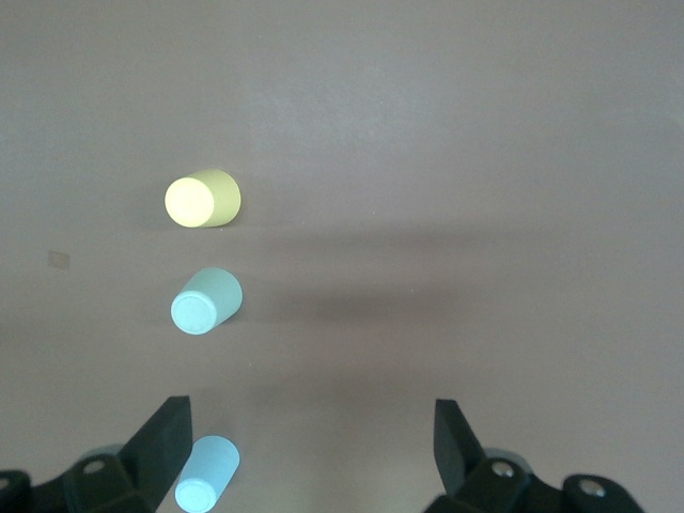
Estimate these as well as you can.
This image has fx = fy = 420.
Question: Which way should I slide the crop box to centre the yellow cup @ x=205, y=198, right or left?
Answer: left

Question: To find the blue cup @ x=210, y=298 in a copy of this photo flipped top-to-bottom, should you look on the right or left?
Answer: left

